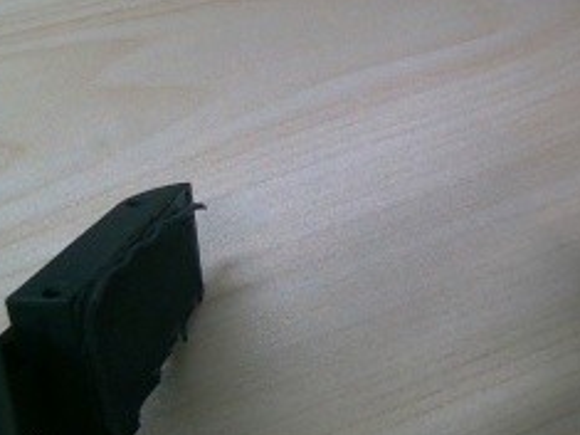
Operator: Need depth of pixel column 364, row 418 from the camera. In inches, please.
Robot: Looks like 3.7 in.
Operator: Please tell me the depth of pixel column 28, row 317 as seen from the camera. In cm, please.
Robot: It's 6.3 cm away.
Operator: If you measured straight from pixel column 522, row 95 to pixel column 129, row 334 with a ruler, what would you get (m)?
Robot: 0.098 m or so.
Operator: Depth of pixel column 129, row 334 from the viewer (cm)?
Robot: About 7.2 cm.
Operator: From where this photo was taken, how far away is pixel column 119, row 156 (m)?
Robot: Its depth is about 0.125 m.
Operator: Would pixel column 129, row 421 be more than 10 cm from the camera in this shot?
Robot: no
